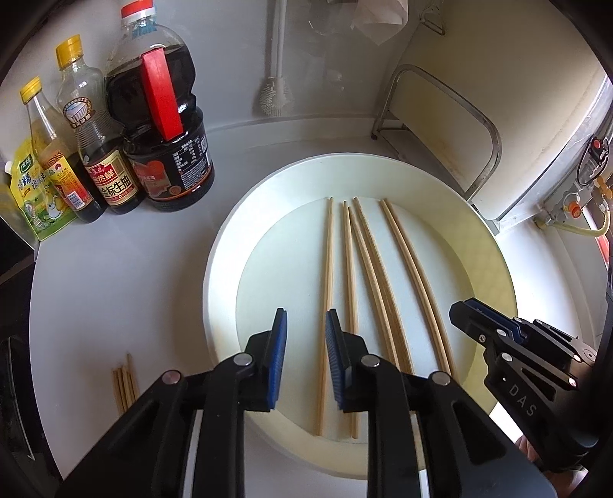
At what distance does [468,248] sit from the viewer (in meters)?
0.233

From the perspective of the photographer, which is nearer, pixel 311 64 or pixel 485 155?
pixel 485 155

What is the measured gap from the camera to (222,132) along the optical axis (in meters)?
0.297

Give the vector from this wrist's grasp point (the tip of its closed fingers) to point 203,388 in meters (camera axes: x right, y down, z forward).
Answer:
(-0.037, 0.013, -0.061)

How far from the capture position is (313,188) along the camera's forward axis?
0.797ft

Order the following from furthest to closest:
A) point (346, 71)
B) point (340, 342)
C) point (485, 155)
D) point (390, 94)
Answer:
1. point (390, 94)
2. point (346, 71)
3. point (485, 155)
4. point (340, 342)

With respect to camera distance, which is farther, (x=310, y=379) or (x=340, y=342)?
(x=310, y=379)

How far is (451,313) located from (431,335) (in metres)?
0.066

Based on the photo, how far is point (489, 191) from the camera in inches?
8.34

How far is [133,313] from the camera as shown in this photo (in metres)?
0.202

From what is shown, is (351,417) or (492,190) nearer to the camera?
(351,417)

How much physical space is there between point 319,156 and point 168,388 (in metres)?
0.220

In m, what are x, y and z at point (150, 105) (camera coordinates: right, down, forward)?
(-0.143, -0.139, 0.146)

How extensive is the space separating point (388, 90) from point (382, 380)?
1.341 feet

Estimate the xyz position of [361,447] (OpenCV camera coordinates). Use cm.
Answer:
(4.6, 15.6, 14.1)

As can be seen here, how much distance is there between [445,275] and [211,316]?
0.240 meters

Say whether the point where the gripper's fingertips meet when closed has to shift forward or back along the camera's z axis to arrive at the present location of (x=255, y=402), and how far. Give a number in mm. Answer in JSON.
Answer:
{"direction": "back", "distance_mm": 65}

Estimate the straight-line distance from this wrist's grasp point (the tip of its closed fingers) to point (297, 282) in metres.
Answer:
0.085

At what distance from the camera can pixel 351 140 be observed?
14.75 inches

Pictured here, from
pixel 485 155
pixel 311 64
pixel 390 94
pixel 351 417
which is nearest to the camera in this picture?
pixel 351 417

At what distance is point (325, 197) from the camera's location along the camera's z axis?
0.854 ft

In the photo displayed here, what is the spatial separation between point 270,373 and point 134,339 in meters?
0.209

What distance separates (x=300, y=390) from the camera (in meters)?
0.170

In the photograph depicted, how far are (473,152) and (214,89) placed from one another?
341 mm

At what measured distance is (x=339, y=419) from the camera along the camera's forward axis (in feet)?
0.521

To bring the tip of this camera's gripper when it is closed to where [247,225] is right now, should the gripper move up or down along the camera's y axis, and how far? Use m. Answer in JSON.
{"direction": "up", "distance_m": 0.062}

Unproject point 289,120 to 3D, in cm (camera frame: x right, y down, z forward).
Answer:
(-2.5, -21.1, 31.9)
